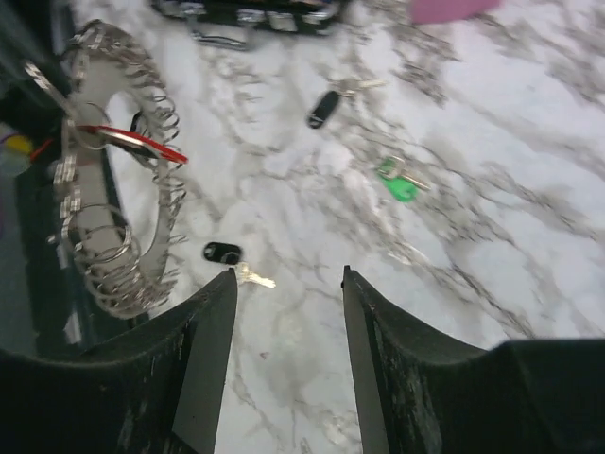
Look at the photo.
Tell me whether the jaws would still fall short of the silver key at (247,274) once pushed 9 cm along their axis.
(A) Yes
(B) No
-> (A) Yes
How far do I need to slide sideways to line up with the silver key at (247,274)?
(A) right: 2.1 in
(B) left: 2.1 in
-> (B) left: 2.1 in
